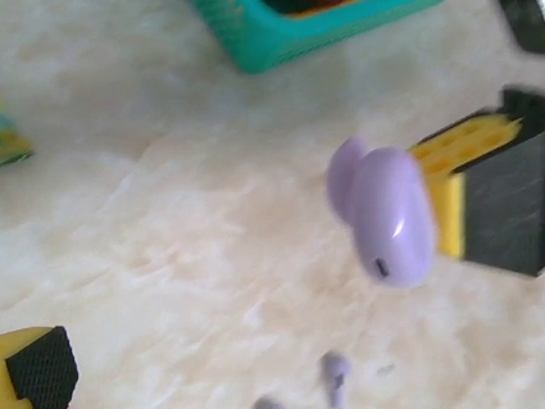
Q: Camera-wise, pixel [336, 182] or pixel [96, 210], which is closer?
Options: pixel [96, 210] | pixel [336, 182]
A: pixel [336, 182]
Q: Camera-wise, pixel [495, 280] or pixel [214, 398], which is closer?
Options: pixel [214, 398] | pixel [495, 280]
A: pixel [214, 398]
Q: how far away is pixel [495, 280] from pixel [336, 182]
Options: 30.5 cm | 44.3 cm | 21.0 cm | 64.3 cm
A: 30.5 cm
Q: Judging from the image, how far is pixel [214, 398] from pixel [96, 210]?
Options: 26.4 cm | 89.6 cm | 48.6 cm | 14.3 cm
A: 14.3 cm
